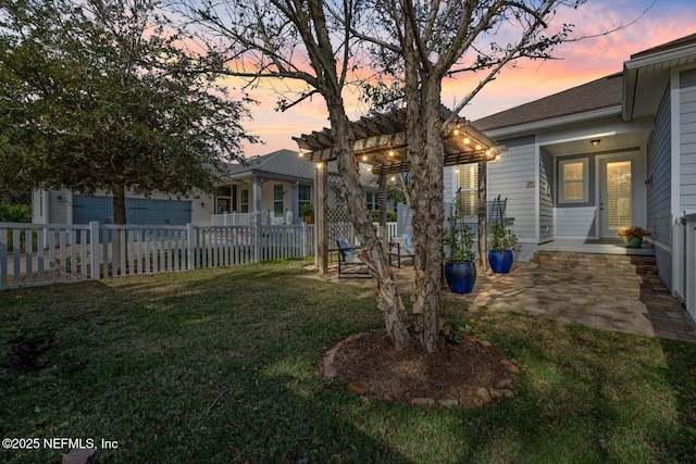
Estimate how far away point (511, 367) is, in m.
2.482
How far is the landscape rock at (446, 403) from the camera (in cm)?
202.9
